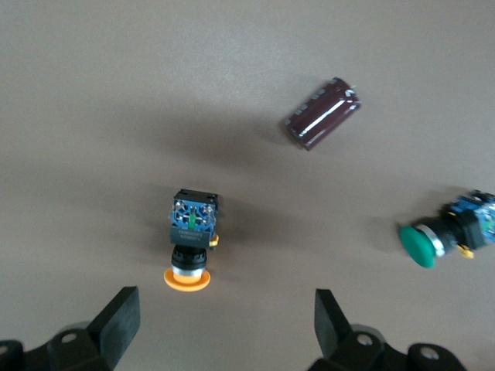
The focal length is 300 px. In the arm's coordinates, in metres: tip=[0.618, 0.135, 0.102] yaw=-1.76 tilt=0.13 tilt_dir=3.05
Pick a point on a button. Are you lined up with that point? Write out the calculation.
Button: pixel (189, 239)
Spot straight below the gripper: (234, 226)
Error right in the picture ≈ -0.035 m
Error up in the picture ≈ 0.000 m
Picture right, in the arm's axes = (cos(yaw), sin(yaw)) = (cos(-1.76), sin(-1.76)) = (-0.188, -0.982)
Picture up, in the arm's axes = (-sin(yaw), cos(yaw)) = (0.982, -0.188)
Move = error right × picture right + error up × picture up = -0.035 × (-0.188, -0.982) + 0.000 × (0.982, -0.188) = (0.007, 0.034) m
New position = tip + move = (0.618, 0.135) + (0.007, 0.034) = (0.625, 0.169) m
Distance to move = √(0.007² + 0.034²) = 0.035 m
Lined up (within 0.02 m)? 0.035 ≥ 0.02, so no
